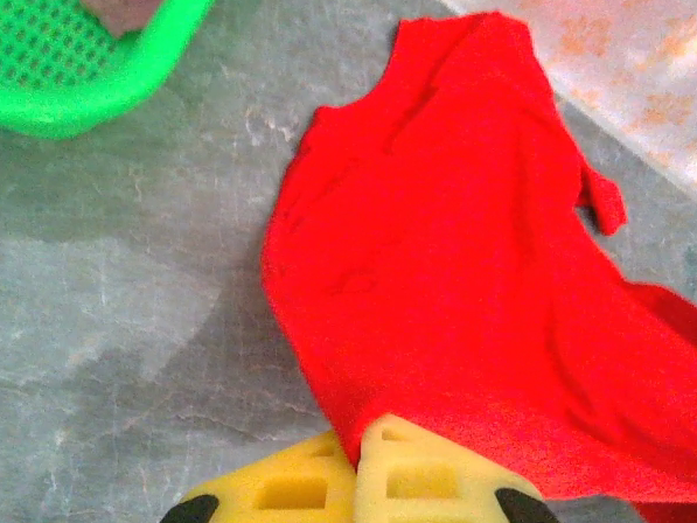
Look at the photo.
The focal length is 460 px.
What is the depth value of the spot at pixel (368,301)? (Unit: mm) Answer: 289 millimeters.
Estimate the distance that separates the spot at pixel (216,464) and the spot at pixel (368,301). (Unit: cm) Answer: 13.1 centimeters.
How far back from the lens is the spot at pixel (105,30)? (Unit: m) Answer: 0.281 meters.
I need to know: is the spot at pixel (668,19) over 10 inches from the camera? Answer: Yes.
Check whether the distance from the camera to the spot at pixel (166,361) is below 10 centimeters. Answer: No.
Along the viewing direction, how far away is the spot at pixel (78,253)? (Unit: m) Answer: 0.257 meters.
